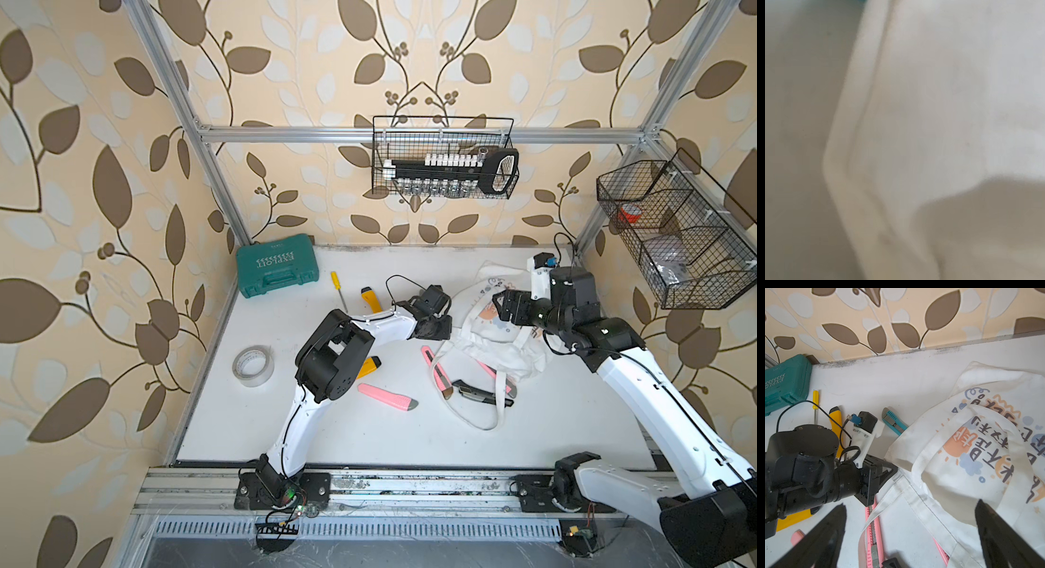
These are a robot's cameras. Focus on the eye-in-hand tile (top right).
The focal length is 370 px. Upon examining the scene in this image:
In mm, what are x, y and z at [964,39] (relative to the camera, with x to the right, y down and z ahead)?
(14, -22, 83)

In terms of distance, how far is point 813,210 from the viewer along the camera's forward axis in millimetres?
91

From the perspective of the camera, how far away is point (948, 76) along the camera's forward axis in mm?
84

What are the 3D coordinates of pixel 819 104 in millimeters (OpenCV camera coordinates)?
(-19, -8, 87)

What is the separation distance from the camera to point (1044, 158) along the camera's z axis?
92 mm

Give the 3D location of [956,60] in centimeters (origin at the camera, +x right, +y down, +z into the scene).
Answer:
(1.2, -1.7, 8.4)

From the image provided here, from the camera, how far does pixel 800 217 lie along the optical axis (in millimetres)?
90

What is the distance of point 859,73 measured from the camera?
0.263 ft

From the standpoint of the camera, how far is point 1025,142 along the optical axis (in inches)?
3.56

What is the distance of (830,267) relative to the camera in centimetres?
9.4

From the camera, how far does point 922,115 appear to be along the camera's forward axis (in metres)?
0.085

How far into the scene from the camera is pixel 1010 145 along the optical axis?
9.0 cm
